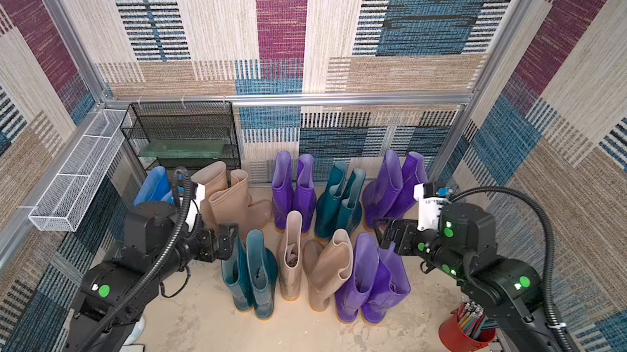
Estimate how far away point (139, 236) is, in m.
0.399
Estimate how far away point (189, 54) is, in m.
0.854
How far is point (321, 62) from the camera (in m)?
0.885
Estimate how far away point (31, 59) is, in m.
0.688
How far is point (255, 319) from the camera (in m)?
0.874
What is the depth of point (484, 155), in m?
0.944
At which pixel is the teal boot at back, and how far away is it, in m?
(329, 200), 0.850 m
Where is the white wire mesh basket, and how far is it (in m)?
(67, 197), 0.735 m
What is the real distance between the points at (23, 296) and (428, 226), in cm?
87.5
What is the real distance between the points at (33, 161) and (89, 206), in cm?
15.6
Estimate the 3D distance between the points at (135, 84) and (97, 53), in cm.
12.1
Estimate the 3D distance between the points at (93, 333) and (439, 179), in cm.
126.8
